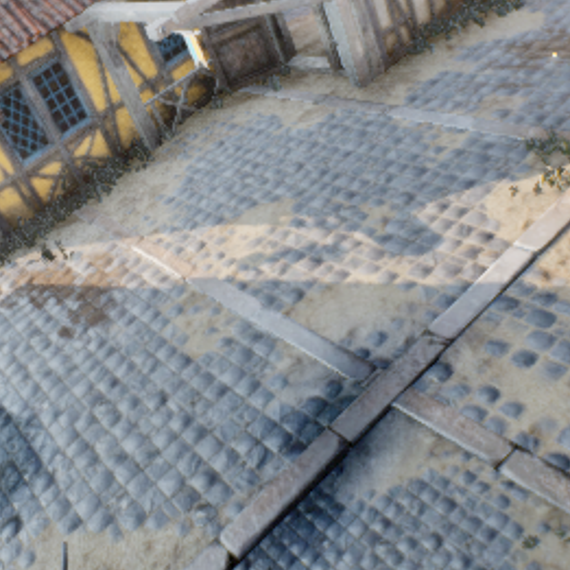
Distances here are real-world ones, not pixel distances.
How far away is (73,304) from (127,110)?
168 inches

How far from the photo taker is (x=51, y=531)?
23.1ft

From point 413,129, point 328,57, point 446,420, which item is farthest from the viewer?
point 328,57

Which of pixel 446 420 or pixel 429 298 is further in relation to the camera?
pixel 429 298

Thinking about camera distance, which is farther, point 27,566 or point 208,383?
point 208,383

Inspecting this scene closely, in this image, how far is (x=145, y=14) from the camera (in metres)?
9.39

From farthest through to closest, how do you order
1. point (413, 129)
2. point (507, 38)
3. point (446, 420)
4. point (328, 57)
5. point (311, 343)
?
point (328, 57)
point (507, 38)
point (413, 129)
point (311, 343)
point (446, 420)

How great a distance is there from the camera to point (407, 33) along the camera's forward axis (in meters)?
12.1

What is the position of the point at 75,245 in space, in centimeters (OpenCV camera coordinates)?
(-342, -64, 1098)

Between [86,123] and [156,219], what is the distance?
8.60 ft

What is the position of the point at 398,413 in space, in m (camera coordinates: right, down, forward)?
(0.96, 1.13, 7.00)

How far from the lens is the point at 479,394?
22.6 feet

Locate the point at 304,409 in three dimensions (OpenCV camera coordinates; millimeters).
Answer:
(127, 1177, 7294)

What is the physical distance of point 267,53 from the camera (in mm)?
13108

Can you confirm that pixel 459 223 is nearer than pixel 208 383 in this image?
No

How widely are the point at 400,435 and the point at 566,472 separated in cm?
129

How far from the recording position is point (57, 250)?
11.1m

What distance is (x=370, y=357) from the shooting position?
7.55 m

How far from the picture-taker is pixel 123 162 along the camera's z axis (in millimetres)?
12601

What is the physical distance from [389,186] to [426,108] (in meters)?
1.90

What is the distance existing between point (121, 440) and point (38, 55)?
6.78 m

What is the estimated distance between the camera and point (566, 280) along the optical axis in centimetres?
757

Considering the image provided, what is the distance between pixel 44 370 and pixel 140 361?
1438mm
